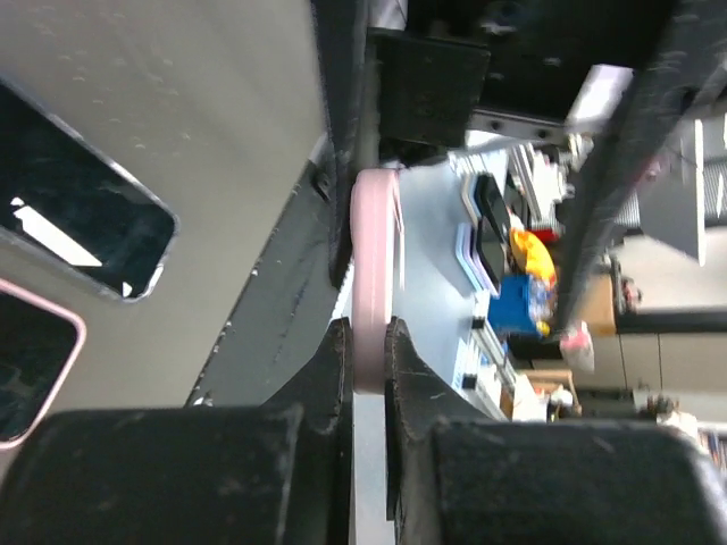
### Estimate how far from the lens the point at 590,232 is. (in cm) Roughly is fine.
Close to 14 cm.

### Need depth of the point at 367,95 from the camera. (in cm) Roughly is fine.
About 15 cm from the camera.

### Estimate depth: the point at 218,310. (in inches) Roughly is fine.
The point at 218,310 sits about 14 in away.

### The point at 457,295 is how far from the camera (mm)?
Close to 822 mm.

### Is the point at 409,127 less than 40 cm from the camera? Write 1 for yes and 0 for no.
1

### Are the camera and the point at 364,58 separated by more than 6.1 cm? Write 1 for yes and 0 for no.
1

